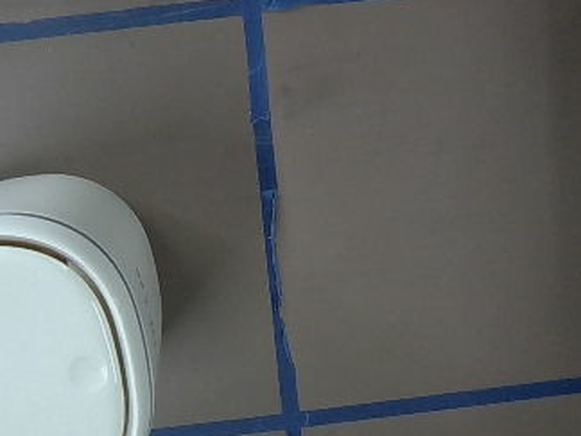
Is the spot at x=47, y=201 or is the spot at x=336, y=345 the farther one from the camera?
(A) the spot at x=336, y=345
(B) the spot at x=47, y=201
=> A
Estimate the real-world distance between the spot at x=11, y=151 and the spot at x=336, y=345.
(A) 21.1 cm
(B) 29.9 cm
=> A
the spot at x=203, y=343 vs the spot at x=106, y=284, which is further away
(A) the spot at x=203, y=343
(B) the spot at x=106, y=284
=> A
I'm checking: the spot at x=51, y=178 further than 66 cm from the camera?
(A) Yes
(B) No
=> B
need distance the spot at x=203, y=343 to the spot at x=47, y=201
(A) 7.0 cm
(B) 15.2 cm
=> B
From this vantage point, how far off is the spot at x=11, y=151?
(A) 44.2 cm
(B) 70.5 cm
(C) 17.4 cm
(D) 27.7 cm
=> A
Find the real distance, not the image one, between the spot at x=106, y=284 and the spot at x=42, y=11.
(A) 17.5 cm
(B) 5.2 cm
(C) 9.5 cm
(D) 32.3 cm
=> A
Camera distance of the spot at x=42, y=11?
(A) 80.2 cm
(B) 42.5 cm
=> B
